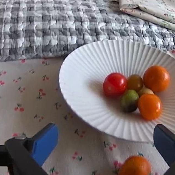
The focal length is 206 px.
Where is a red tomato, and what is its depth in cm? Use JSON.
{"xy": [115, 84], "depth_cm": 29.6}
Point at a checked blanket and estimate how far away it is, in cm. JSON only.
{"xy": [12, 18], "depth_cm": 36.0}
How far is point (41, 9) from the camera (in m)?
0.393
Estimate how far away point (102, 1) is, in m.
0.491
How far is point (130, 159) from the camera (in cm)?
21.1
